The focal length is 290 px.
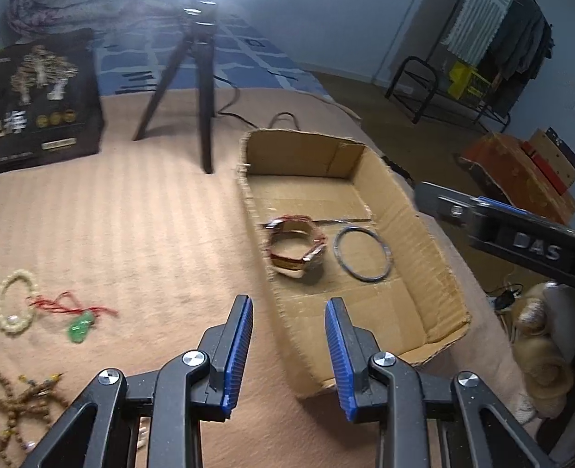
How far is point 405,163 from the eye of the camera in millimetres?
1211

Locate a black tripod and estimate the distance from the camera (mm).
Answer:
[205,95], 289 mm

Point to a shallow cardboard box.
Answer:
(438,265)

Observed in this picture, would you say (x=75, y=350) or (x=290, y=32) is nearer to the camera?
(x=75, y=350)

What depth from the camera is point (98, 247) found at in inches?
8.92

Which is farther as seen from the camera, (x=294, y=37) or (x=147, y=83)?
(x=294, y=37)

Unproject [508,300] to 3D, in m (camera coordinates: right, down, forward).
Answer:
(0.714, 0.215, 0.697)

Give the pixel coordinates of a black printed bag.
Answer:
(27,102)

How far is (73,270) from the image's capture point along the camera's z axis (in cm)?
20.5

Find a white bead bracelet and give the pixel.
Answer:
[14, 302]

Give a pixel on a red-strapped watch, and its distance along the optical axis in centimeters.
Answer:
(295,244), 28.9 centimeters

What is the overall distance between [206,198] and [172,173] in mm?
59

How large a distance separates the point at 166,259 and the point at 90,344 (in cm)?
10.5

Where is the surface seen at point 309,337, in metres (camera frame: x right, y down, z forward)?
(0.018, 0.087, 0.228)

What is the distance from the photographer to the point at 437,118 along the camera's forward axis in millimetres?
1833

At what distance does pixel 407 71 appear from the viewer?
155.8 cm

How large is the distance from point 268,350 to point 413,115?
193.4 cm

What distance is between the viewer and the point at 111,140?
0.319m

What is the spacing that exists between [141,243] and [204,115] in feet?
0.533

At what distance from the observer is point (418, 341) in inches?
10.03

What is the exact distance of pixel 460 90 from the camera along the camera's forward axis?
5.219 ft

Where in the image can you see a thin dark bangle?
(362, 253)

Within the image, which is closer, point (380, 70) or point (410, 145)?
point (410, 145)
